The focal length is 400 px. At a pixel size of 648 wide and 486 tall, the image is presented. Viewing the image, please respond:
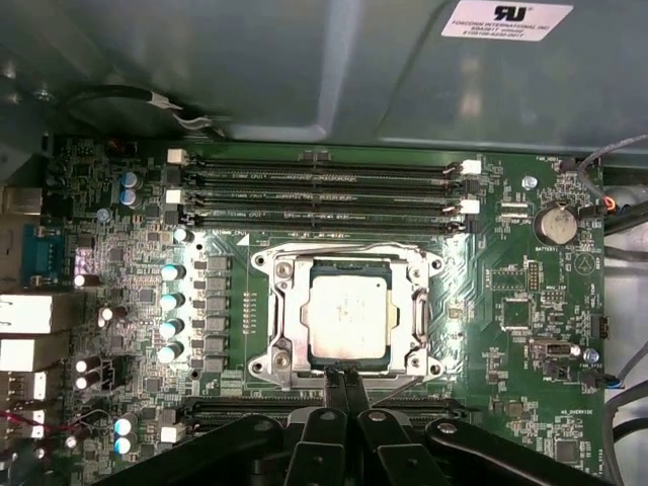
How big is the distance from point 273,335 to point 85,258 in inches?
4.24

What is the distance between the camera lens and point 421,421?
0.210 meters

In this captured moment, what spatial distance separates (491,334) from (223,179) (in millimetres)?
168

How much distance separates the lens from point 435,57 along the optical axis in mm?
131

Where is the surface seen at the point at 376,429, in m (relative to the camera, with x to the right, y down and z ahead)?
(0.014, 0.047, 0.105)

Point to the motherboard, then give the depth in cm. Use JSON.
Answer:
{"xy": [527, 305], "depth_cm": 22.1}

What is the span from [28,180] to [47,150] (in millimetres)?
35

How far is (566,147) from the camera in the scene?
21.8 centimetres

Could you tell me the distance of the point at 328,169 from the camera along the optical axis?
0.214 m

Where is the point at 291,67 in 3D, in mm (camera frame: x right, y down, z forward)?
(-11, -67, 146)

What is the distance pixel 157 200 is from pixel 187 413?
11.1 cm

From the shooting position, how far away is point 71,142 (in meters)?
0.213

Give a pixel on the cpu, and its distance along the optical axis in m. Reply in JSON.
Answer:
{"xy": [349, 315], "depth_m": 0.208}

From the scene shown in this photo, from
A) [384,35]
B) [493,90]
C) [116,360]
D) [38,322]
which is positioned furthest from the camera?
[116,360]

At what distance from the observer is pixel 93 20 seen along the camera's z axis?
0.399ft

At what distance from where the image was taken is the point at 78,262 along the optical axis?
210 mm

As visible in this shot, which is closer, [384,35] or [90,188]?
[384,35]

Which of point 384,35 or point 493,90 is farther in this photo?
point 493,90

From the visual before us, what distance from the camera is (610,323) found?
0.238 m
